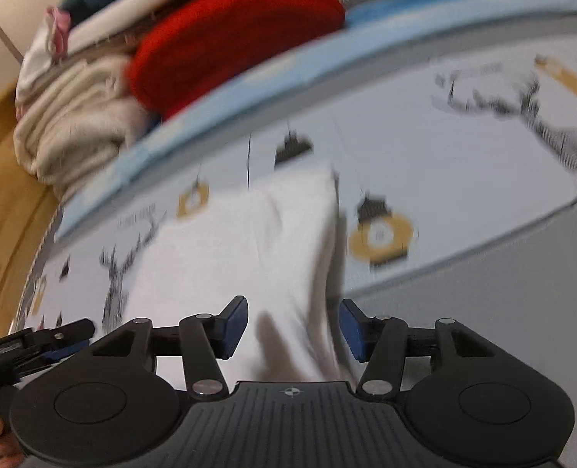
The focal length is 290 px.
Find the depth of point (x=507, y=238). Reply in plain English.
Point (x=507, y=238) appears at a camera distance of 184 millimeters.
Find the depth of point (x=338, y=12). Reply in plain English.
Point (x=338, y=12) appears at a camera distance of 545 millimeters.
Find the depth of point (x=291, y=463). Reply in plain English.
Point (x=291, y=463) appears at a camera distance of 37 millimeters.
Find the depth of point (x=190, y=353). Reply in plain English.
Point (x=190, y=353) appears at a camera distance of 71 millimeters.
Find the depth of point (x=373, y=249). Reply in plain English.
Point (x=373, y=249) appears at a camera distance of 240 millimeters.
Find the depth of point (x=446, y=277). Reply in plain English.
Point (x=446, y=277) appears at a camera distance of 196 millimeters.
